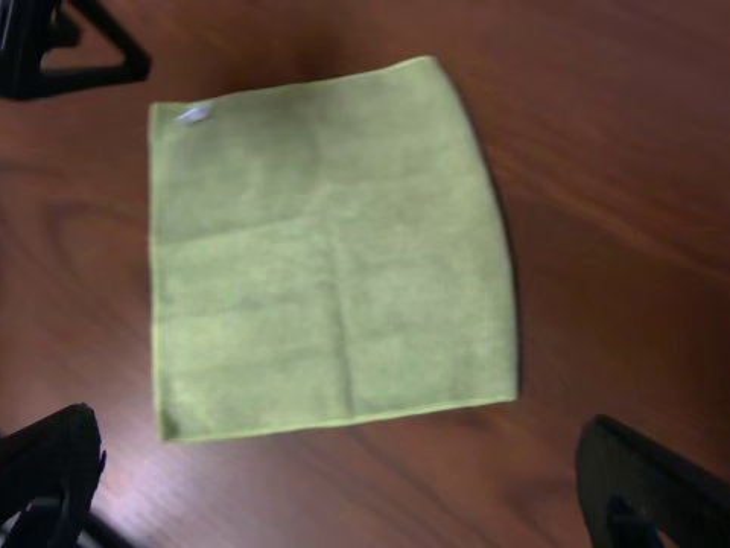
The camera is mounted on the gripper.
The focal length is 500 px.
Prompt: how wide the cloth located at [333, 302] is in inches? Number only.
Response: 11.4

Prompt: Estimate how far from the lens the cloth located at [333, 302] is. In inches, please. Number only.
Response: 15.4

